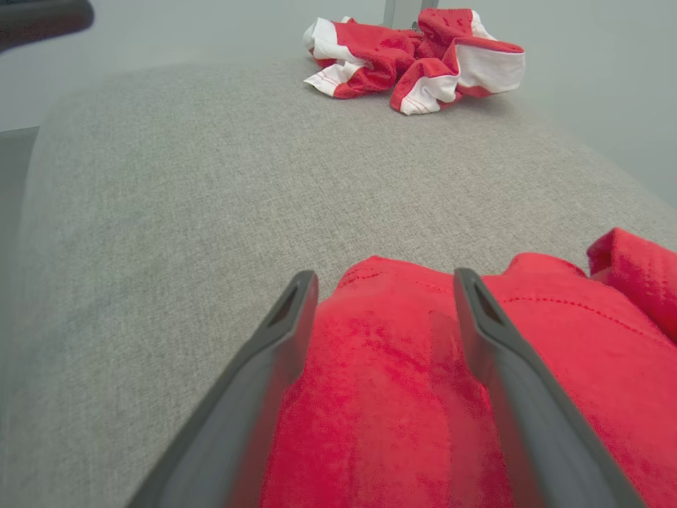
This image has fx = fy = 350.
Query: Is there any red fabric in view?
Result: Yes, there is.
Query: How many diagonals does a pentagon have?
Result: A pentagon has five diagonals.
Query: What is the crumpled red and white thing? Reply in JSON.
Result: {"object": "crumpled cloth"}
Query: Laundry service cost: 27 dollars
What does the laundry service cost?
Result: 27 dollars
Query: Tell me how far into the scene the spot at pixel (476, 24) sits, measured from the camera. Give it in millimetres. A rough figure will do.
Result: 344
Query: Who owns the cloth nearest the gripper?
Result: The photo can't show who owns it.
